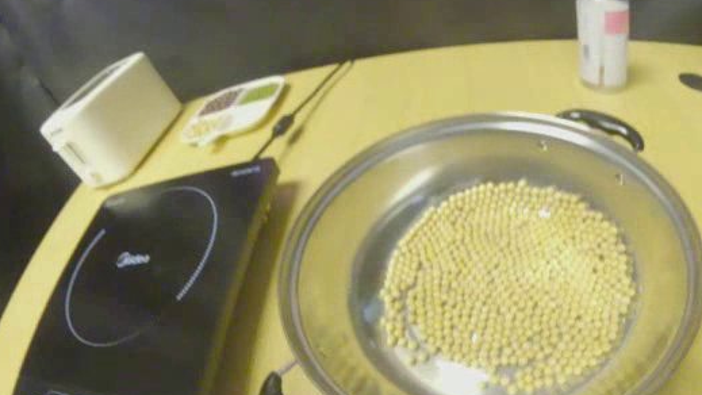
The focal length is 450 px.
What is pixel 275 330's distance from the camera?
336mm

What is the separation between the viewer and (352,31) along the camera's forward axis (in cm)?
65.3

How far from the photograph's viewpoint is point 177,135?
0.701 metres

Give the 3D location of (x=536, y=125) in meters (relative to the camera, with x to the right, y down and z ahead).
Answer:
(0.146, -0.072, 0.325)

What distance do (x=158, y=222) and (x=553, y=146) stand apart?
37.9 cm

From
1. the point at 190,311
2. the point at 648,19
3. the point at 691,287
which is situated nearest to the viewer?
the point at 691,287

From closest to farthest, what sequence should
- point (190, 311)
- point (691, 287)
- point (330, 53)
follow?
point (691, 287) < point (190, 311) < point (330, 53)

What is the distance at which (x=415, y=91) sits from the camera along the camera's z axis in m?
0.565

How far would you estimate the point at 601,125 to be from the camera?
30.8cm

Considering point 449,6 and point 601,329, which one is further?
point 449,6

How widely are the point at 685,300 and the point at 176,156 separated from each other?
66.3 cm

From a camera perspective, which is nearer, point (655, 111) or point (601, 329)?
point (601, 329)

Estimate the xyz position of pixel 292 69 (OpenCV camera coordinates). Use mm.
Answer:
(-103, -254, 721)

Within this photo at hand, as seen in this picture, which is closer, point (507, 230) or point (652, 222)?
point (652, 222)

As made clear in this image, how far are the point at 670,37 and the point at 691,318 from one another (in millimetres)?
584

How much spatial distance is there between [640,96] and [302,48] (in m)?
0.509

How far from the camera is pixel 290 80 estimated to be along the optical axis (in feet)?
2.348

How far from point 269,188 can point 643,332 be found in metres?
0.346

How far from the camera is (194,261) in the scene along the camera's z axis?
1.176 ft

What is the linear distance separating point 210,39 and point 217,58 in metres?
0.051

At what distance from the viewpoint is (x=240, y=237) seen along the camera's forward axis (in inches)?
14.40

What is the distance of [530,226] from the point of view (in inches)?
12.76

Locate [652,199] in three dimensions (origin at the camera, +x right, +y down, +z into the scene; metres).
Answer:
(0.199, -0.009, 0.240)
